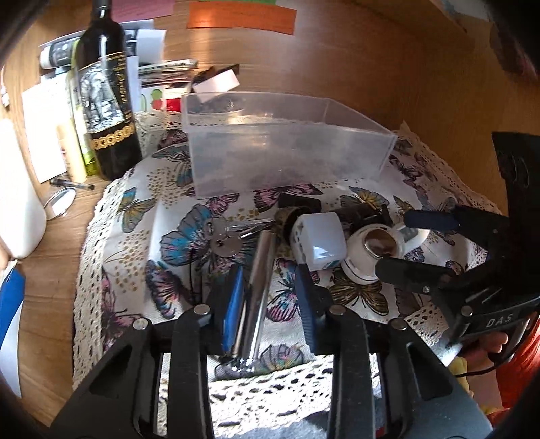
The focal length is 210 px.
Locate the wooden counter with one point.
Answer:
(43, 269)

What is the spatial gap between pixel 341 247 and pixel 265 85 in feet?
1.223

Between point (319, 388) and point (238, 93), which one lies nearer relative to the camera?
point (319, 388)

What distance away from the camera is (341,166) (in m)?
0.232

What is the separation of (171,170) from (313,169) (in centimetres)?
16.3

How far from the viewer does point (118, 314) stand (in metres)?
0.100

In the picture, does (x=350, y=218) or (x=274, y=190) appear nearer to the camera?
(x=350, y=218)

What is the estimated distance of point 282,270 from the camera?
0.150m

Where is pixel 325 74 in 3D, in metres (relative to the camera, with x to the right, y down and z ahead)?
(0.122, -0.321, 0.368)

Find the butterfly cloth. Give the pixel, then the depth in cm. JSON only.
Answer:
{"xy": [135, 242], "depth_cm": 14.1}

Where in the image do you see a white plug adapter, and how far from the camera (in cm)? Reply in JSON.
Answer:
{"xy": [318, 241], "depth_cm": 13.5}

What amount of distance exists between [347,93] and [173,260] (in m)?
0.501

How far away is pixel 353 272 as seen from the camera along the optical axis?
13.7cm

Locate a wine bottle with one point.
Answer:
[108,98]

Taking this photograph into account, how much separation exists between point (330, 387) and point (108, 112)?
1.037 ft

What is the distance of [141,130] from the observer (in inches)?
9.44

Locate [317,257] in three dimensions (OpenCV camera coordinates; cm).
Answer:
(3.1, 2.5, 13.2)

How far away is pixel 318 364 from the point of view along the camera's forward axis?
0.099 meters

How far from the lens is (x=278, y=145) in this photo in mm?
178

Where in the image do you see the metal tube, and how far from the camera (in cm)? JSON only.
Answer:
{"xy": [258, 290], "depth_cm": 12.4}

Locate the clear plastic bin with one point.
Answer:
[286, 149]

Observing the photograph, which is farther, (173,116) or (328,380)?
(173,116)

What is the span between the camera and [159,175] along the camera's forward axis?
0.212 m
